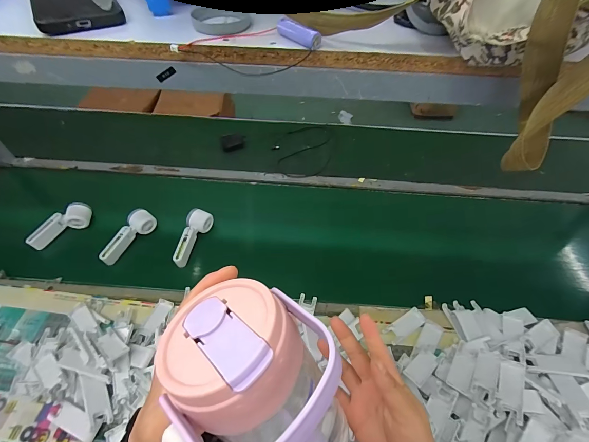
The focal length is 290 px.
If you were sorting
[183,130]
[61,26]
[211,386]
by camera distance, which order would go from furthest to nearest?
1. [183,130]
2. [61,26]
3. [211,386]

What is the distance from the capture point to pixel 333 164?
1.03m

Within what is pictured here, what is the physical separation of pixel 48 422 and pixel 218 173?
0.73m

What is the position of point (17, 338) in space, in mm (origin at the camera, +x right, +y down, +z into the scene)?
(-616, 262, 651)

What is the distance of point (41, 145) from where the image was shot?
101.2 centimetres

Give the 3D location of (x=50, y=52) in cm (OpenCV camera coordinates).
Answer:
(-24.2, -16.7, 29.0)

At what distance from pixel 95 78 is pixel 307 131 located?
881mm

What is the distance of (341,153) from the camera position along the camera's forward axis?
1043 millimetres

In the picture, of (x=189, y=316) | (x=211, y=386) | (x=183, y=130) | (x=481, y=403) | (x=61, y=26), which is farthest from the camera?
(x=183, y=130)

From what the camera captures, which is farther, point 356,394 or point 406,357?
point 406,357

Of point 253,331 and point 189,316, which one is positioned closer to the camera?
point 253,331

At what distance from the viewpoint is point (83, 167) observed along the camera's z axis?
1.01 meters

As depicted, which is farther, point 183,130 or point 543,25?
point 183,130

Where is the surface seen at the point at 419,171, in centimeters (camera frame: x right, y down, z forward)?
(45.1, -17.9, 105.5)

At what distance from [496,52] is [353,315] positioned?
1.797 ft

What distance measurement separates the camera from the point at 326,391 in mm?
147

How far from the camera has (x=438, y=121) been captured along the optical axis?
2.35m

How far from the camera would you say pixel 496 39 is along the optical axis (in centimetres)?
22.4

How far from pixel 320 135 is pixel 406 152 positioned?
0.32 metres

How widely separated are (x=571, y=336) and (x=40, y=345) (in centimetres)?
111.2

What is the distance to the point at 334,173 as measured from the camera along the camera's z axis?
1.03 metres

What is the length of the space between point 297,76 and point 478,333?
649 millimetres

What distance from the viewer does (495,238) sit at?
103.2cm
